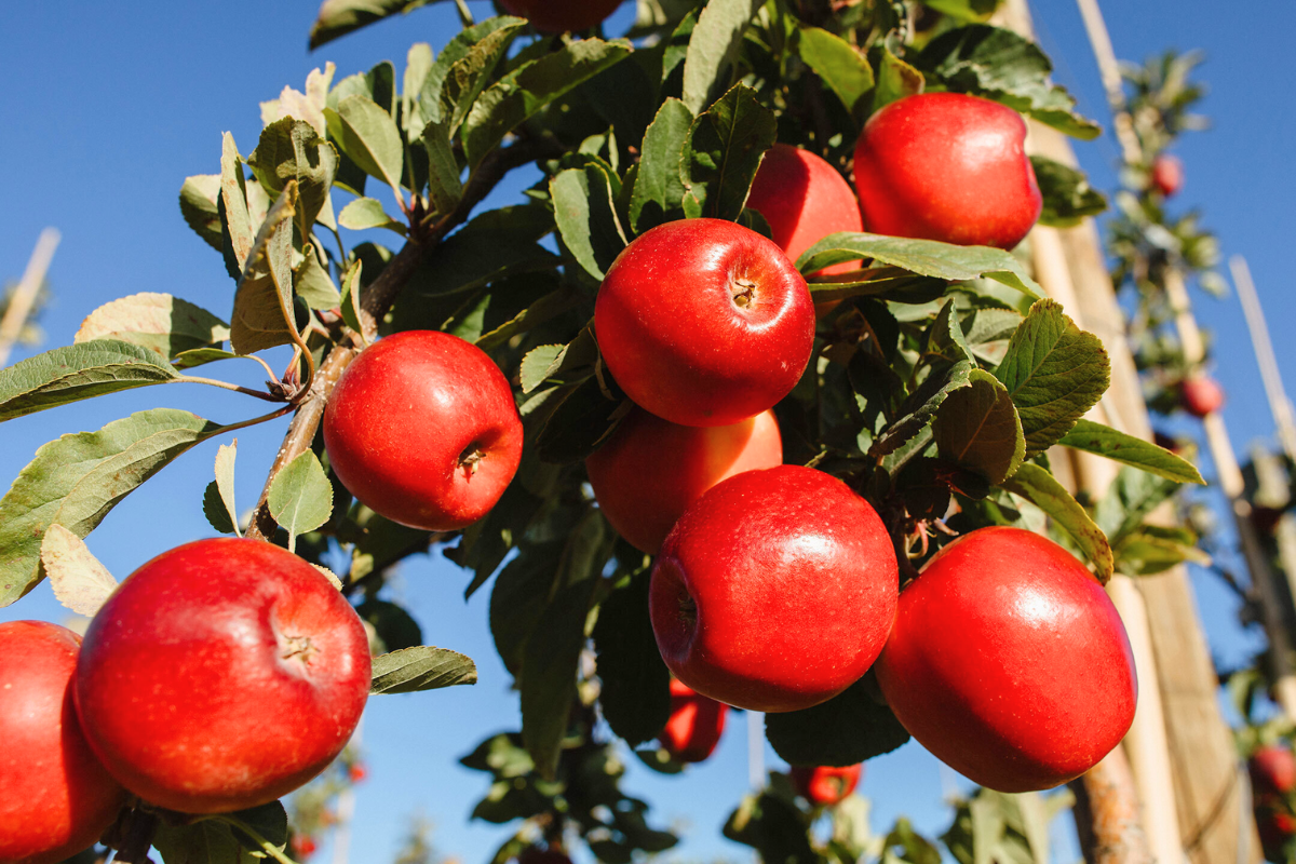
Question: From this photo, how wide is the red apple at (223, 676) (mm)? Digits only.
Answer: 67

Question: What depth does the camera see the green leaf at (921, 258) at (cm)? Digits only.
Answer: 32.7

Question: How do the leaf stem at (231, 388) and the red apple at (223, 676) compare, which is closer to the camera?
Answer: red apple

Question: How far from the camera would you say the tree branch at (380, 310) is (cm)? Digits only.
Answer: 38.4

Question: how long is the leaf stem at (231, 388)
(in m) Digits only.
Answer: 0.035

